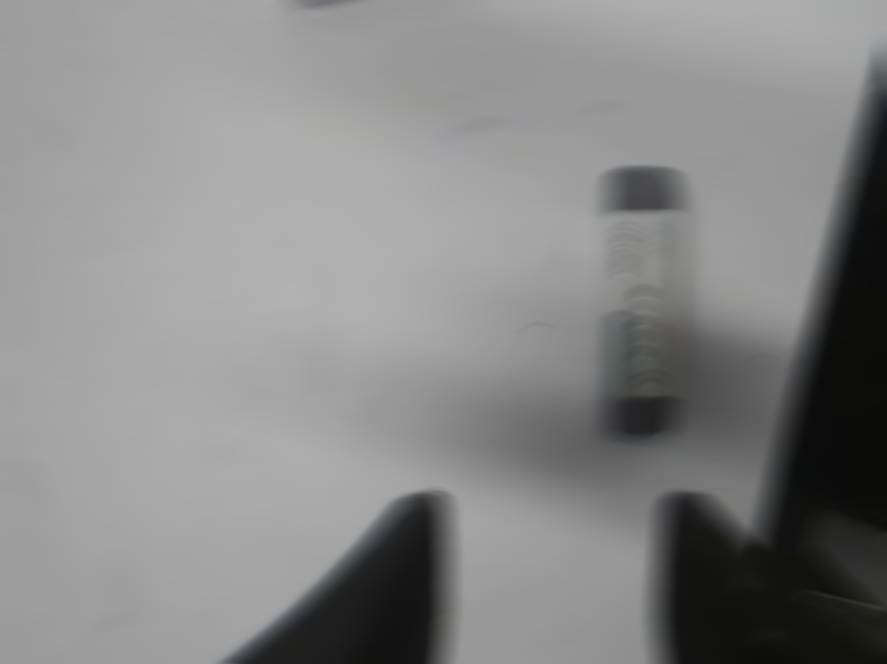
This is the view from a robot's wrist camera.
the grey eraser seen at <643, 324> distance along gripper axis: 9 centimeters
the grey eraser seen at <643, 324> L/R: right
